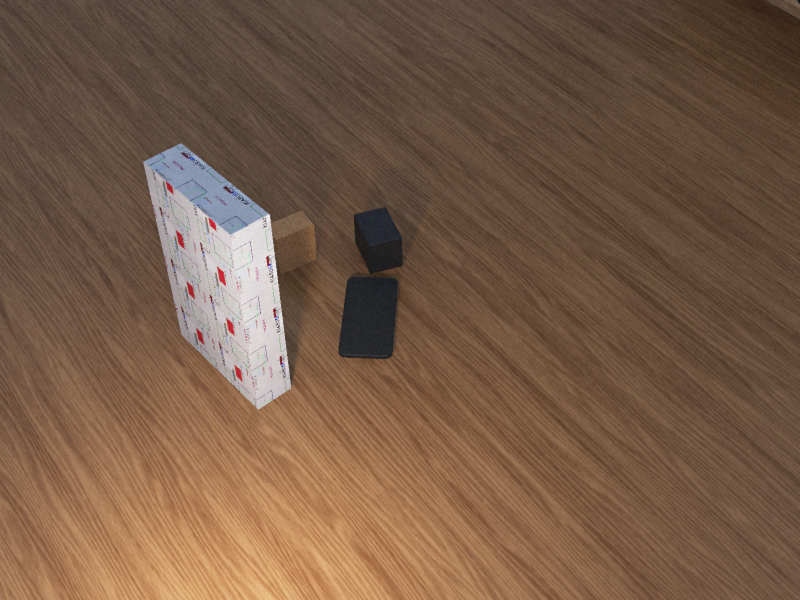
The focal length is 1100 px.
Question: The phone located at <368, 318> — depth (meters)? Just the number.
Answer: 1.60

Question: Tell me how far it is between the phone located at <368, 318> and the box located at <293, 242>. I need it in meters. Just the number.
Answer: 0.17

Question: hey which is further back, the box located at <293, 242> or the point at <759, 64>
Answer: point at <759, 64>

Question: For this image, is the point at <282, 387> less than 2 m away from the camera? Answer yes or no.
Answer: yes

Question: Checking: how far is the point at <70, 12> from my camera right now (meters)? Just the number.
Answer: 2.22

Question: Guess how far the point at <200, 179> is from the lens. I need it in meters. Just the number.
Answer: 1.34

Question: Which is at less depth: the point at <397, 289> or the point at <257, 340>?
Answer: point at <257, 340>

